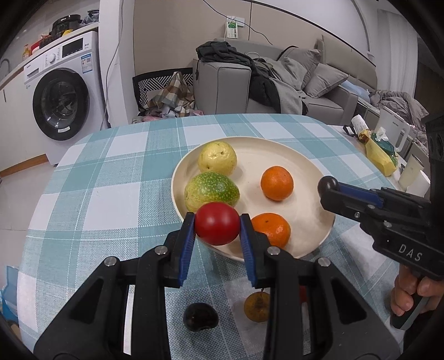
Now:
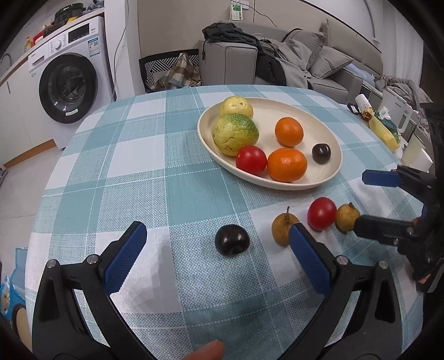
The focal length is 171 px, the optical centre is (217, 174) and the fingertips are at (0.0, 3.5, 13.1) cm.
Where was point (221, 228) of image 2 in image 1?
[190, 305]
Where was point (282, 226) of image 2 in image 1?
[254, 309]
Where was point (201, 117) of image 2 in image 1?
[179, 165]
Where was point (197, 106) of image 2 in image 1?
[179, 145]
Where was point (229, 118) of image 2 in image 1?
[202, 182]
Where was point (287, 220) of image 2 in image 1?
[259, 304]
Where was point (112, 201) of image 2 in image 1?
[87, 258]
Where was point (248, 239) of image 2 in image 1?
[217, 318]
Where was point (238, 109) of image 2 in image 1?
[218, 160]
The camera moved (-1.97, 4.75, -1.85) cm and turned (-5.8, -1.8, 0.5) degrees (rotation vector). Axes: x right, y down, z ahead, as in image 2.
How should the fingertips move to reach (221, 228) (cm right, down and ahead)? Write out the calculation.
In image 1: (190, 305)
Lens distortion: too large to triangulate
Depth by eye: about 12.3 cm
Right of the camera: about 0.4 cm
Down from the camera: about 4.0 cm
From the fingertips = (right, down, depth) - fingertips = (0.4, 4.0, 12.3) - (0.0, 3.5, 13.1) = (0.4, 0.5, -0.8) cm
Between the fingers? yes
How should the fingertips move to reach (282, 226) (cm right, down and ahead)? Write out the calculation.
In image 1: (254, 309)
Lens distortion: too large to triangulate
Depth by eye: about 12.0 cm
Right of the camera: about 5.0 cm
Down from the camera: about 4.0 cm
From the fingertips = (right, down, depth) - fingertips = (5.0, 4.0, 12.0) - (0.0, 3.5, 13.1) = (5.0, 0.5, -1.1) cm
Between the fingers? no
